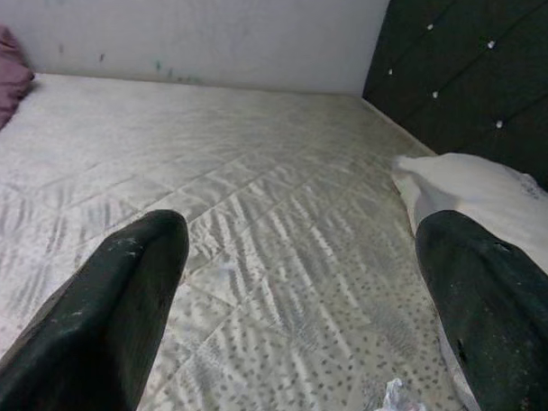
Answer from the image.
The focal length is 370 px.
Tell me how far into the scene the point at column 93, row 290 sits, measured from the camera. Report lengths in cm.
Approx. 6.3 cm.

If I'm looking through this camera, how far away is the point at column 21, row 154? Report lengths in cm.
Approx. 77.7 cm.

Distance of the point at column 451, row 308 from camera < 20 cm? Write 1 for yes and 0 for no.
1

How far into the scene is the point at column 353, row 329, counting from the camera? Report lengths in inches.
Approx. 21.4 in.

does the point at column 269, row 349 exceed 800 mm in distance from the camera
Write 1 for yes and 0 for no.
0

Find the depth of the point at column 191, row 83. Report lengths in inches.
Approx. 52.5 in.

